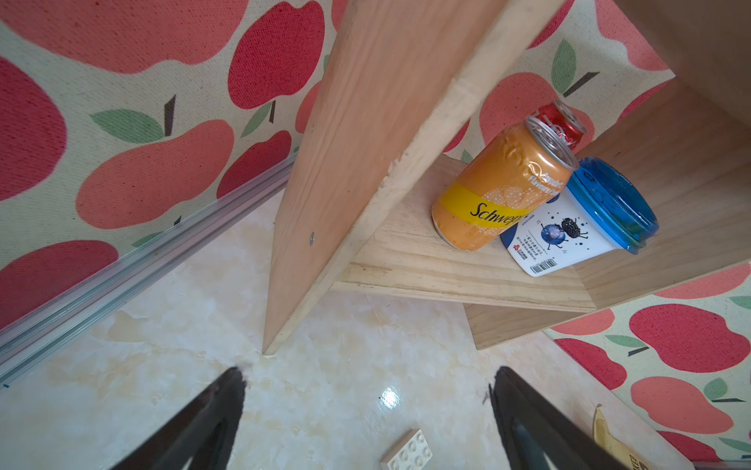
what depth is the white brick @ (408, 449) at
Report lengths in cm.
About 33.6 cm from the camera.
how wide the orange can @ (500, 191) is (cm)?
Around 6.2 cm across.
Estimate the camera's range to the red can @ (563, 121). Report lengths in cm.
Maybe 31.1 cm.
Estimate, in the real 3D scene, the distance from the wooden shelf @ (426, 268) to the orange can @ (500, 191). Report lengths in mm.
Straight line: 86 mm.
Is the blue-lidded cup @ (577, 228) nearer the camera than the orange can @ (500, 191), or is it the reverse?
Looks like the orange can.
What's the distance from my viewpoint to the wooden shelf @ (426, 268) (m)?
Maybe 0.238 m.
